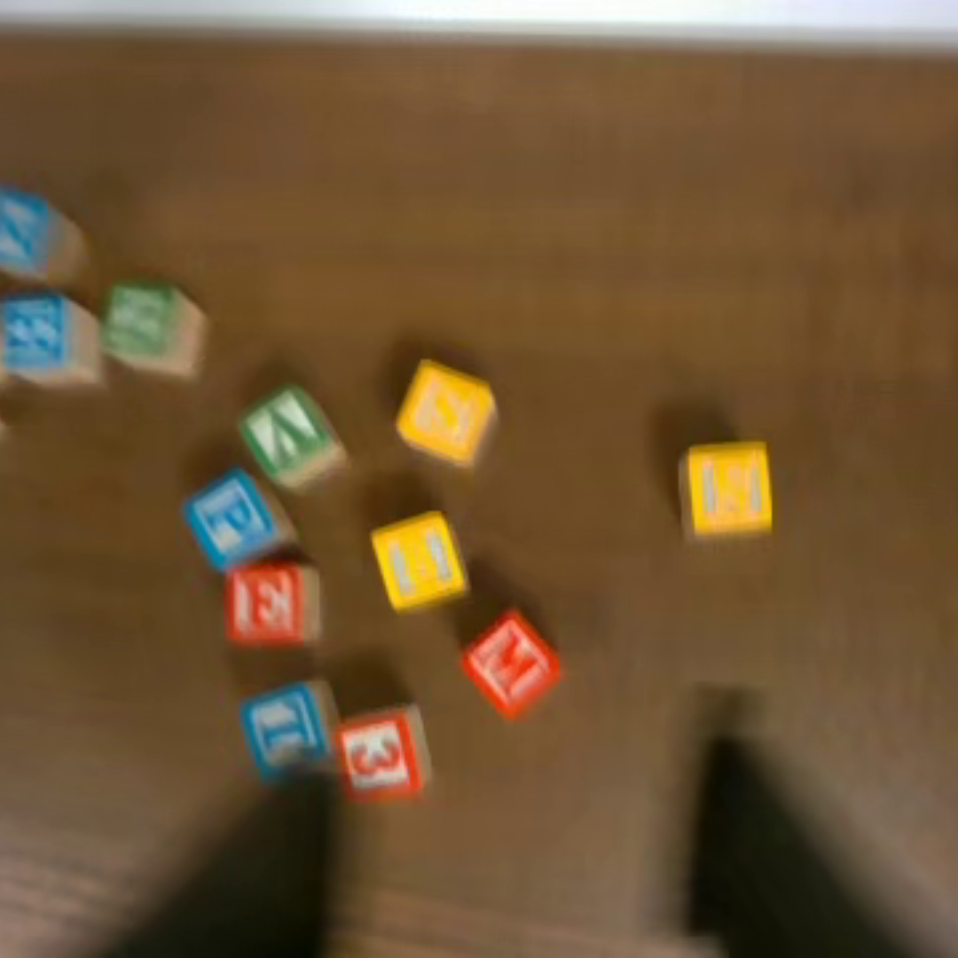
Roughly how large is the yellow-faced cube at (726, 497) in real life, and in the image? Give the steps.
Physical size ≈ 3.4 cm
Edge pixels: (724, 446), (729, 533)
Size in the image = √((729 − 724)² + (533 − 446)²) = 87 px
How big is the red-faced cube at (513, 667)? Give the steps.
Physical size ≈ 3.1 cm
Edge pixels: (485, 636), (539, 695)
Size in the image = √((539 − 485)² + (695 − 636)²) = 80 px
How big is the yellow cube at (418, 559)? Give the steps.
Physical size ≈ 3.5 cm
Edge pixels: (406, 519), (432, 603)
Size in the image = √((432 − 406)² + (603 − 519)²) = 88 px
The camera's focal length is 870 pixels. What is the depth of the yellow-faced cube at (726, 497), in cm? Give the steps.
Distance = focal length × physical size ÷ size in the image = 870 × 3.4 ÷ 87 = 34.0 cm
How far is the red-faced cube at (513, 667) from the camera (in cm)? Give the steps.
Distance = focal length × physical size ÷ size in the image = 870 × 3.1 ÷ 80 = 33.7 cm
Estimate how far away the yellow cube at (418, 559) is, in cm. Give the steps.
Distance = focal length × physical size ÷ size in the image = 870 × 3.5 ÷ 88 = 34.6 cm
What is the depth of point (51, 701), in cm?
38.4
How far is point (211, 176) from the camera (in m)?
0.405
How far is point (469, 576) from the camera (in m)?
0.372
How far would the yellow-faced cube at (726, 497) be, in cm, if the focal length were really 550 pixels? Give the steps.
Distance = focal length × physical size ÷ size in the image = 550 × 3.4 ÷ 87 = 21.5 cm
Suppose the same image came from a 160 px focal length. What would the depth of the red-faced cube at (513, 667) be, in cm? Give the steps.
Distance = focal length × physical size ÷ size in the image = 160 × 3.1 ÷ 80 = 6.2 cm
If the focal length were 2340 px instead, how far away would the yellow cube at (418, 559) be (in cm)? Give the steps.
Distance = focal length × physical size ÷ size in the image = 2340 × 3.5 ÷ 88 = 93.1 cm
